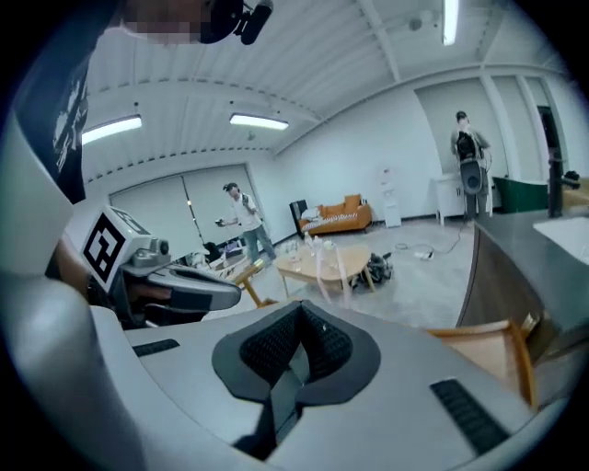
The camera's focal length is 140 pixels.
distance from camera to the spot at (398,215)?
About 7.6 feet

The spot at (282,240) — depth?
About 13.6 feet

How much farther off is the spot at (313,179) than the spot at (222,137)?
About 3.8 feet

Looking at this photo, would you say the spot at (401,201) is nearer to the camera than the spot at (208,223)? Answer yes or no.
Yes

